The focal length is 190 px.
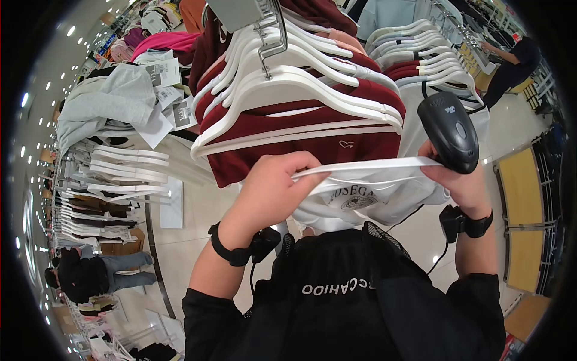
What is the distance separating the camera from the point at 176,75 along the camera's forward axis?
0.334m

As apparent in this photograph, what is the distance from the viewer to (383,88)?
0.723 ft

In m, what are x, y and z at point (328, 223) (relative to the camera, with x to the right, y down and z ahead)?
(0.077, 0.083, 0.386)

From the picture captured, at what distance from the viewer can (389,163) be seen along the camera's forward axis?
0.208 meters

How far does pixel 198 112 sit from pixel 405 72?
1.748ft

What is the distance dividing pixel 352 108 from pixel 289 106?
12.0 cm

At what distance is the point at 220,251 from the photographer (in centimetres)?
23.6

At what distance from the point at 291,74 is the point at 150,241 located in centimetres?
230.4

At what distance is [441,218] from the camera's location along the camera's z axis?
21.6 cm

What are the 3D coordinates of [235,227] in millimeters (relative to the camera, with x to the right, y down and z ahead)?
(-73, 54, 224)

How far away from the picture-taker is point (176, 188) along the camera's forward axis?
5.060ft

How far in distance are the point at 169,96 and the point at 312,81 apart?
370 mm

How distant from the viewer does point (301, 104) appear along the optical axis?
0.289 meters

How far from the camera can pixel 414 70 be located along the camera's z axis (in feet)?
1.164

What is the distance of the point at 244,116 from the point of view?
12.09 inches

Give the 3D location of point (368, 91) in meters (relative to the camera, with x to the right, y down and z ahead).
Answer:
(0.105, -0.131, 0.219)
